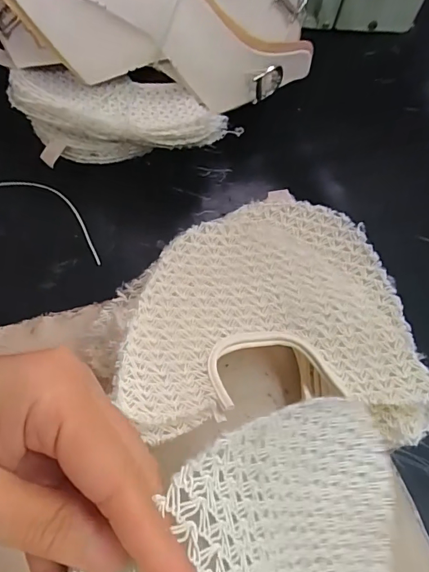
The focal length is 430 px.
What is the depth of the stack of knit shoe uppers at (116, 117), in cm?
38.5
